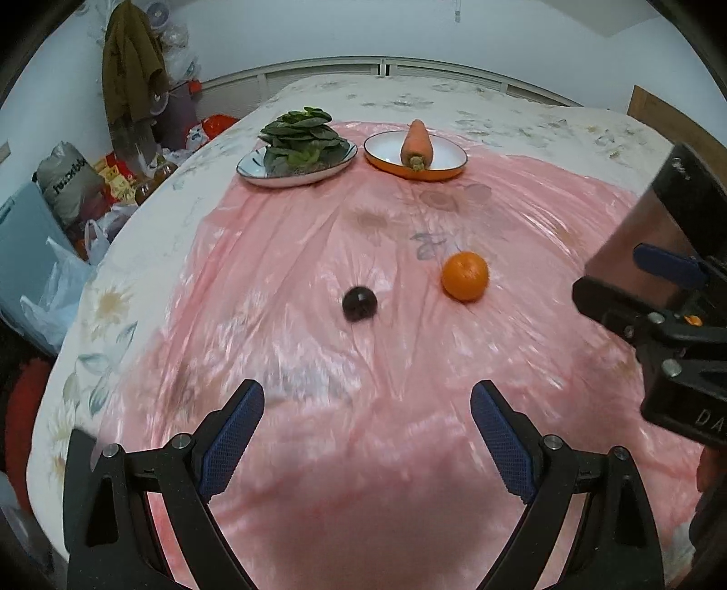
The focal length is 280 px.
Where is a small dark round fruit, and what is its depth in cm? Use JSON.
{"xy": [359, 302], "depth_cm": 21.9}
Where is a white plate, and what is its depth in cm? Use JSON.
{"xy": [248, 162], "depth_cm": 39.0}
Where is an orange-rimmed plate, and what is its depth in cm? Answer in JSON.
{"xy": [382, 148], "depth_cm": 40.3}
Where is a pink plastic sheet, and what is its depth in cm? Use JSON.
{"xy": [367, 480], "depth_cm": 15.3}
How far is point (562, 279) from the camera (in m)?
0.26
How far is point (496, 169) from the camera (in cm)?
40.3
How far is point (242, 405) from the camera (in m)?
0.09
